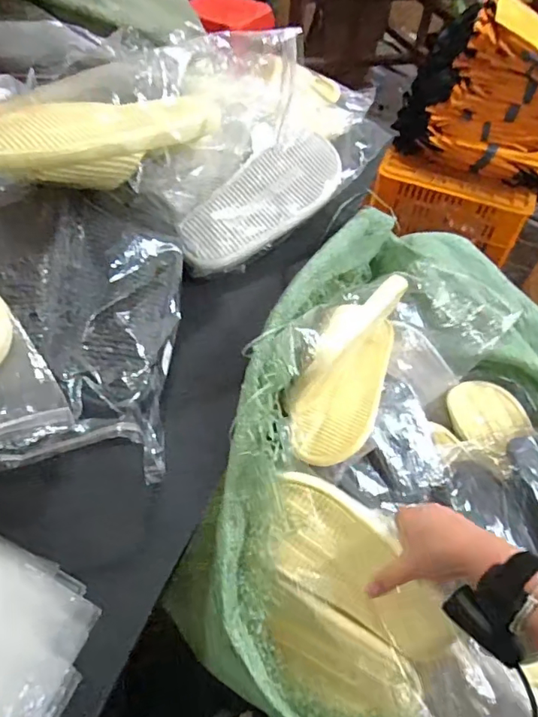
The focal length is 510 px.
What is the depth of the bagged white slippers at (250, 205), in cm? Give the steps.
Endpoints: (185, 262), (335, 149)
Actual span ≈ 24.2 cm
Span in pixels = √((335 - 185)² + (262 - 149)²) = 188 px
Distance = focal length · actual span / span in pixels = 510 · 24.2 / 188 = 65.6 cm
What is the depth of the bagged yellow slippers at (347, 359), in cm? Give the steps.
Endpoints: (388, 277), (343, 462)
Actual span ≈ 24.8 cm
Span in pixels = √((388 - 343)² + (462 - 277)²) = 190 px
Distance = focal length · actual span / span in pixels = 510 · 24.8 / 190 = 66.6 cm
